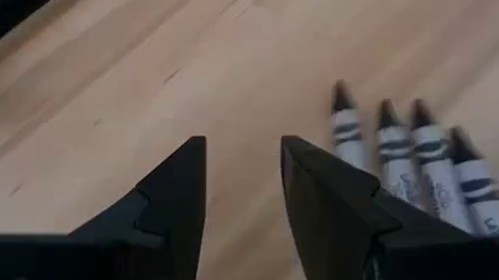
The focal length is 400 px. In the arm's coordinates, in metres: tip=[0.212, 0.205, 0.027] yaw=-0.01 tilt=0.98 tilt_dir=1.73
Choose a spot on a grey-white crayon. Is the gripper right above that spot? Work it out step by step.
Grey-white crayon: pixel (430, 140)
Where the gripper would land: (268, 195)
Gap right in the picture ≈ 0.053 m
Gap up in the picture ≈ 0.012 m
Picture right, in the arm's axes = (cos(yaw), sin(yaw)) = (cos(-0.01), sin(-0.01)) = (1.000, -0.010)
Picture up, in the arm's axes = (-sin(yaw), cos(yaw)) = (0.010, 1.000)
Move = gap right × picture right + gap up × picture up = 0.053 × (1.000, -0.010) + 0.012 × (0.010, 1.000) = (0.053, 0.011) m
Target = tip + move = (0.212, 0.205) + (0.053, 0.011) = (0.265, 0.216) m
Distance to move = √(0.053² + 0.011²) = 0.054 m
Lined up (within 0.02 m)? 0.054 ≥ 0.02, so no
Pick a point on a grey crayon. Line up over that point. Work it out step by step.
Grey crayon: pixel (482, 195)
Where the gripper would land: (268, 195)
Gap right in the picture ≈ 0.061 m
Gap up in the picture ≈ -0.007 m
Picture right, in the arm's axes = (cos(yaw), sin(yaw)) = (cos(-0.01), sin(-0.01)) = (1.000, -0.010)
Picture up, in the arm's axes = (-sin(yaw), cos(yaw)) = (0.010, 1.000)
Move = gap right × picture right + gap up × picture up = 0.061 × (1.000, -0.010) + (-0.007) × (0.010, 1.000) = (0.061, -0.008) m
Target = tip + move = (0.212, 0.205) + (0.061, -0.008) = (0.273, 0.197) m
Distance to move = √(0.061² + (-0.008)²) = 0.062 m
Lined up before the move (within 0.02 m)? 0.062 ≥ 0.02, so no
